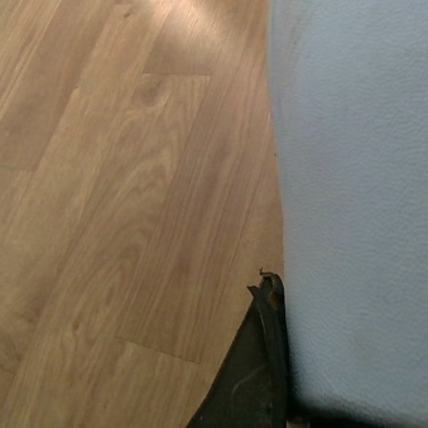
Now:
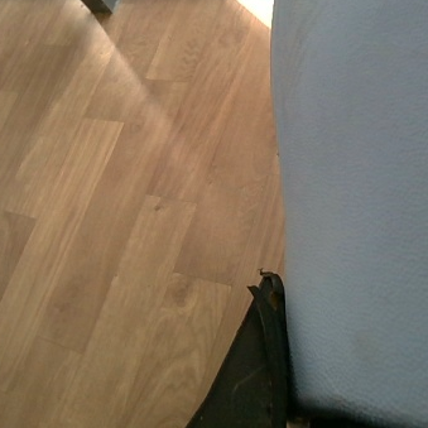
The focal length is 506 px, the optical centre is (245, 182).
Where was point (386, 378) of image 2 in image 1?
on the gripper
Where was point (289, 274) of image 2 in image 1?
on the gripper
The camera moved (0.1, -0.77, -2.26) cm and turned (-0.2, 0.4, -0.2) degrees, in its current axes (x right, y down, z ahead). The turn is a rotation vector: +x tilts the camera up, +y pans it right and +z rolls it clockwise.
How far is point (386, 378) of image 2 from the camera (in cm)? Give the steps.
Match in image 1: it moves with the camera, so can't triangulate
Depth by eye ≈ 6.7 cm
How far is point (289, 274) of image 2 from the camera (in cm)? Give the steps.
Match in image 1: it moves with the camera, so can't triangulate
Depth by eye ≈ 8.2 cm
